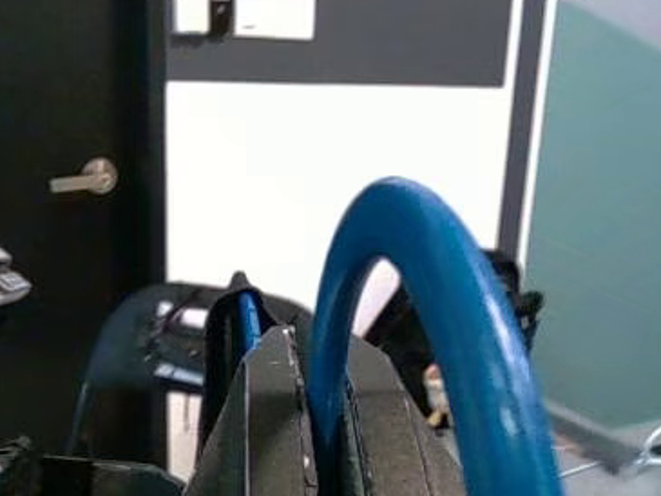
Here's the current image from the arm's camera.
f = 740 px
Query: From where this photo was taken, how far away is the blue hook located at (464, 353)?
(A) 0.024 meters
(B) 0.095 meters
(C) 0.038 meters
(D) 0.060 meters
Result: D
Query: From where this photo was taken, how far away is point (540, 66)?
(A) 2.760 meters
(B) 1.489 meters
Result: B
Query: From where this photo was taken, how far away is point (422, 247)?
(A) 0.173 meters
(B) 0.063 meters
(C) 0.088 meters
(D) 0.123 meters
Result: B
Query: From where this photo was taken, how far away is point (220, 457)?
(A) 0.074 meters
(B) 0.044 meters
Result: A
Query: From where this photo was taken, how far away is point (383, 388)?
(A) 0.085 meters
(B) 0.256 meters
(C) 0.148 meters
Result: A
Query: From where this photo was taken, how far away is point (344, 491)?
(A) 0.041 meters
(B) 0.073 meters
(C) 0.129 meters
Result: B
